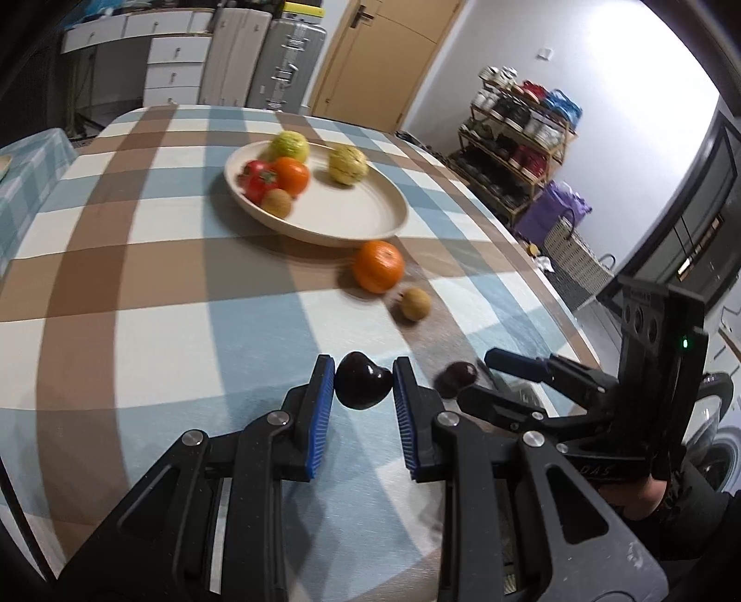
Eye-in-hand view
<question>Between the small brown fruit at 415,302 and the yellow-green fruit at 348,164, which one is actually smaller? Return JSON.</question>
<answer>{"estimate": "small brown fruit"}</answer>
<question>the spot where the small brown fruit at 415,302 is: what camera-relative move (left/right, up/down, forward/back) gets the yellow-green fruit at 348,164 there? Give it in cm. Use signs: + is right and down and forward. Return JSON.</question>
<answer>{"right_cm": 5.6, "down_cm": 15.1, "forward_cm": -8.7}</answer>
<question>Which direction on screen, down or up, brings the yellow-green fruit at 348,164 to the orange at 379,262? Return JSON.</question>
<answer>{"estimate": "down"}</answer>
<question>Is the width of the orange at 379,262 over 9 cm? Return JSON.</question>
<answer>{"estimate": false}</answer>
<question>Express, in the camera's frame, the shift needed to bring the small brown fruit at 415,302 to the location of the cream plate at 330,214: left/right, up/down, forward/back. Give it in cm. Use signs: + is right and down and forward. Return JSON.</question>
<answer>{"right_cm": -7.2, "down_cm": -8.5, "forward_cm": 6.6}</answer>
